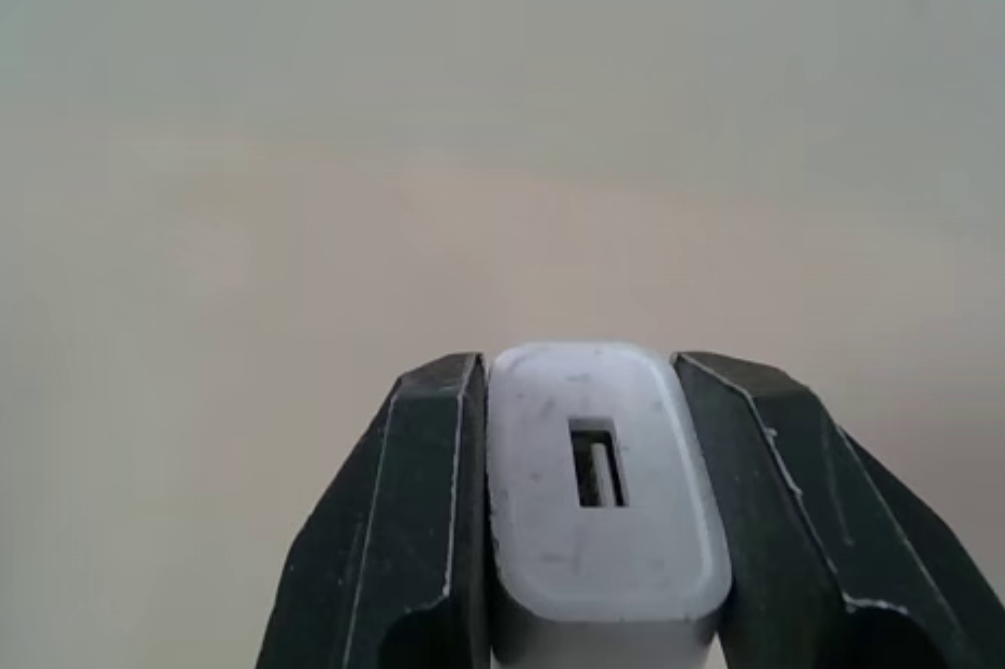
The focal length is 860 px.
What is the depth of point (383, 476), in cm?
6.9
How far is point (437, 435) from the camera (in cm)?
7.3
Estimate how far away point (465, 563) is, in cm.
6.2
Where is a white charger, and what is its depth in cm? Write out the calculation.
Pixel: (608, 548)
Opposite edges: (498, 569), (728, 562)
Apparent size = √((728 − 498)² + (569 − 562)²) = 230 px
Real size ≈ 2.0 cm
Distance = focal length × real size / apparent size = 860 × 2.0 / 230 = 7.5 cm
